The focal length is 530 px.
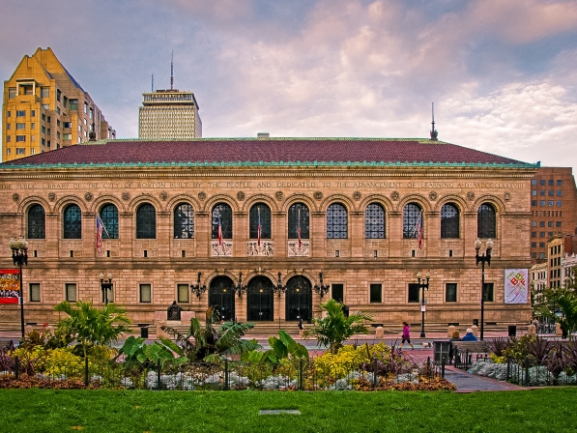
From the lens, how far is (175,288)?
41.8 metres

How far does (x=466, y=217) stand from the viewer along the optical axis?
42.8 meters

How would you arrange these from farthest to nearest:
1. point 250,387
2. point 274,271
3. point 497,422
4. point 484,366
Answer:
point 274,271
point 484,366
point 250,387
point 497,422

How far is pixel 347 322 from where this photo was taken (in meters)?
21.2

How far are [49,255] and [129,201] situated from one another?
25.5ft

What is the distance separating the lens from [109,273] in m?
41.9

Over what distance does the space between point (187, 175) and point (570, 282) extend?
6494 cm

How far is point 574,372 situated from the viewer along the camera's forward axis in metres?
18.6

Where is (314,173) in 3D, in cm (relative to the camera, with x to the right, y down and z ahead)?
(207, -342, 4229)

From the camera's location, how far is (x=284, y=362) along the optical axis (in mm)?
18898

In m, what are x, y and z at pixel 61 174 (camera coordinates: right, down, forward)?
(-18.10, -3.35, 41.84)

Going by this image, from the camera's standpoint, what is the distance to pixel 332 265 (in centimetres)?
4224

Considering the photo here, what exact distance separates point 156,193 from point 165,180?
1321 mm

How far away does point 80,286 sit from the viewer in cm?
4192

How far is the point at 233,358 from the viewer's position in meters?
21.5

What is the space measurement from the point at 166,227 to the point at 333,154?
15.0m

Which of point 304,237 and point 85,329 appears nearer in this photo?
point 85,329

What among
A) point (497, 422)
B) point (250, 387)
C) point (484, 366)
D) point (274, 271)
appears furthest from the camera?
point (274, 271)

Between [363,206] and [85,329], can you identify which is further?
[363,206]

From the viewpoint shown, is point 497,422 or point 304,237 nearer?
point 497,422

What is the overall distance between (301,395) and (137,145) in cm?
3657

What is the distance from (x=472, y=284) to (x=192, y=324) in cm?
2896

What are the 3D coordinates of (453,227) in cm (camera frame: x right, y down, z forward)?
(1334, 90, 4328)
